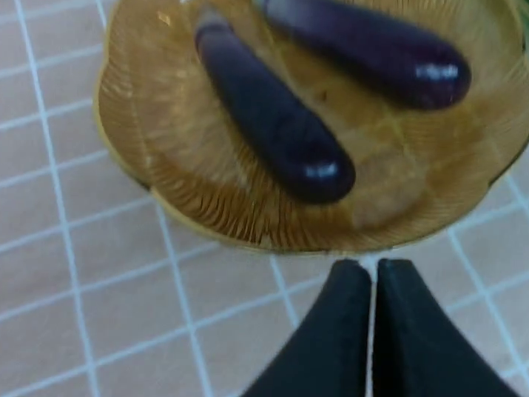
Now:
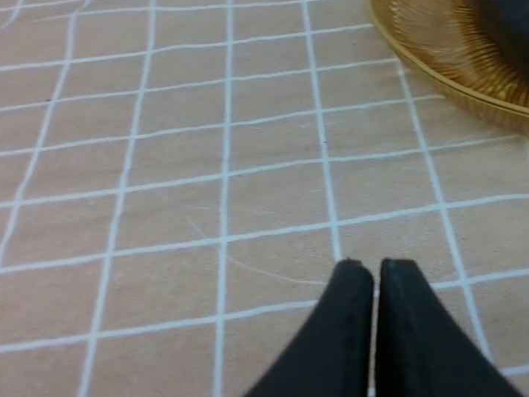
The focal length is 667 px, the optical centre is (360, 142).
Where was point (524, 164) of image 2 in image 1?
[264, 261]
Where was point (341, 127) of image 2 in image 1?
[89, 244]
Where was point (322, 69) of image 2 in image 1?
[63, 165]
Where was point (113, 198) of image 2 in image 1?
out of view
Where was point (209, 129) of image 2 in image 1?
out of view
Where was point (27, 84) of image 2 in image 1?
out of view
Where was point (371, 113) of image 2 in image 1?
[118, 220]
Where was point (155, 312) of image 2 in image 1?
out of view
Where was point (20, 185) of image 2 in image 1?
out of view
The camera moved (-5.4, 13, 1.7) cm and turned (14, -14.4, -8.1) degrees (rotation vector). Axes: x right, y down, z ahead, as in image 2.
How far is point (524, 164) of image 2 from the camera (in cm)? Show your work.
Same point in image 1: (264, 261)
Lens distortion: small
Corrected for the turn = (264, 261) rotated by (-14, 14.4, 8.1) degrees = (403, 435)
Parallax in y = 435 - 164 = 271 px
Pixels from centre = 435 - 142 = 293 px
Depth = (focal length * move down - pixels from centre * move ahead) / parallax = (667 * 13 - 293 * 1.7) / 271 = (8671 - 498.1) / 271 = 8172.9 / 271 = 30.2 cm
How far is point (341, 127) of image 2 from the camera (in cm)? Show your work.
Same point in image 1: (89, 244)
Lens distortion: small
Corrected for the turn = (89, 244) rotated by (-14, 14.4, 8.1) degrees = (237, 379)
Parallax in y = 379 - 127 = 252 px
Pixels from centre = 379 - 142 = 237 px
Depth = (focal length * move down - pixels from centre * move ahead) / parallax = (667 * 13 - 237 * 1.7) / 252 = (8671 - 402.9) / 252 = 8268.1 / 252 = 32.8 cm
